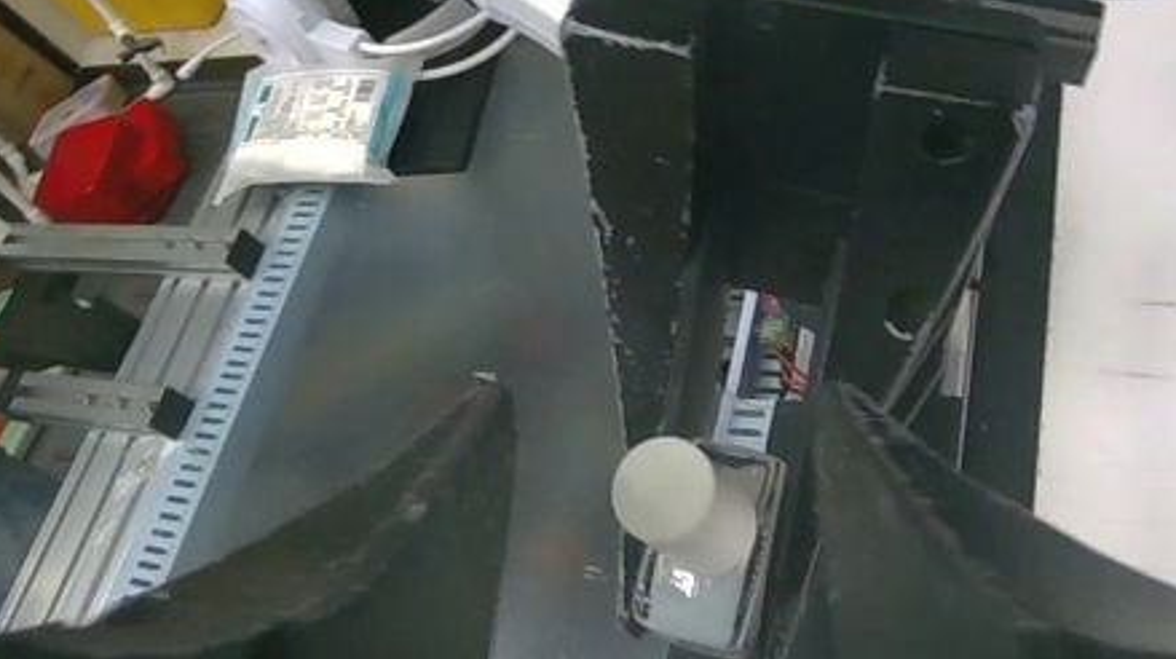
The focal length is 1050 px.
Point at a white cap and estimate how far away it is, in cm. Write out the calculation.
Location: (673, 502)
Edge pixels: (650, 545), (718, 473)
Size in the image = √((718 − 650)² + (545 − 473)²) = 99 px
Real size ≈ 1.5 cm
Depth = focal length × real size ÷ size in the image = 1050 × 1.5 ÷ 99 = 15.9 cm
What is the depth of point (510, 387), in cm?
62.3
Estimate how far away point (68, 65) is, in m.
2.420
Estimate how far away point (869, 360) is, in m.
0.175
